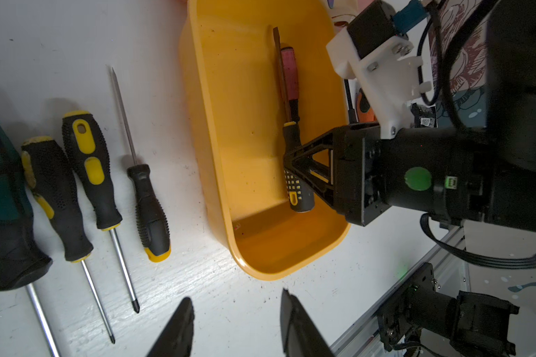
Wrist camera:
Straight-line distance, gripper fingertips to the storage box seen at (232, 99)? Answer in cm. Digits only.
19.6
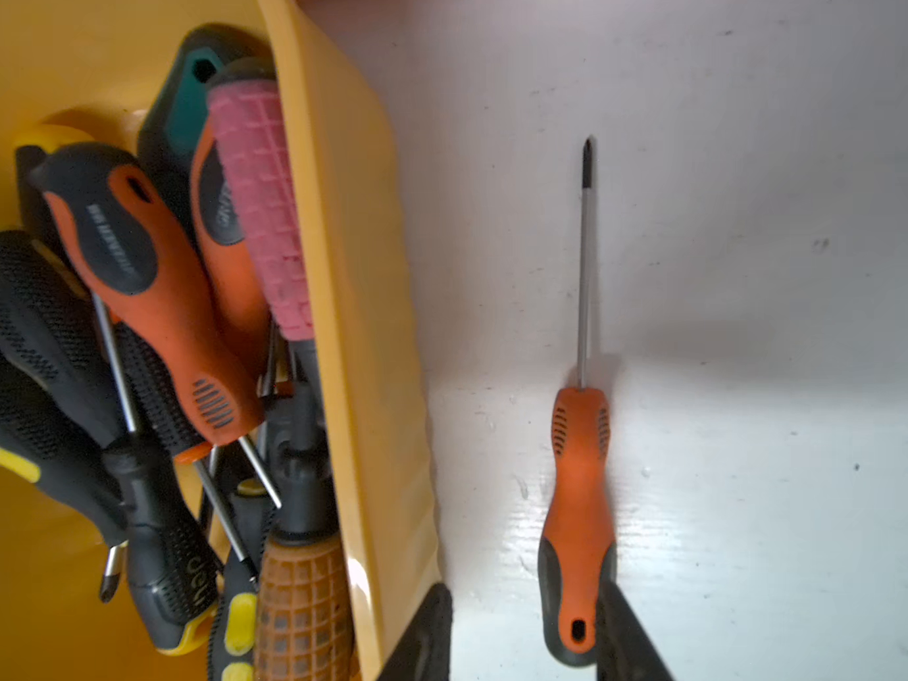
Straight-line distance, gripper fingertips to the orange screwdriver seen at (576, 510)? Answer in cm. Digits only.
4.7
